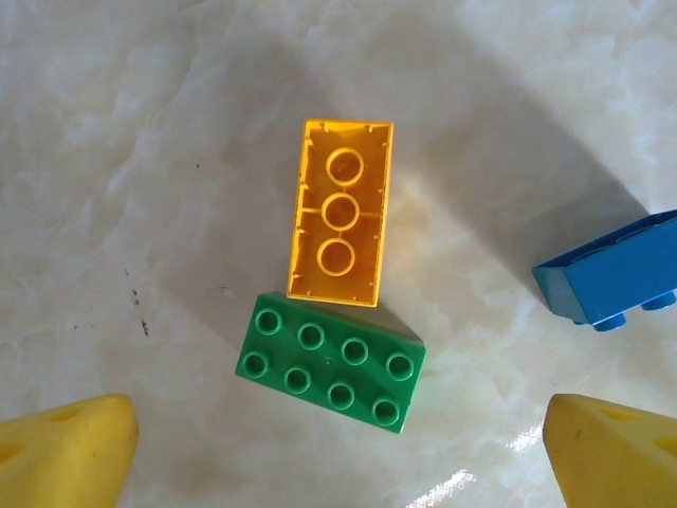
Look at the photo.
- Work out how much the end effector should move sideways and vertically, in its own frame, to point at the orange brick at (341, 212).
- 1 mm right, then 22 mm up
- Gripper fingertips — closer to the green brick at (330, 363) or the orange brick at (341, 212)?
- the green brick
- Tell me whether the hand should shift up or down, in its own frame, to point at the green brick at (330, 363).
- down
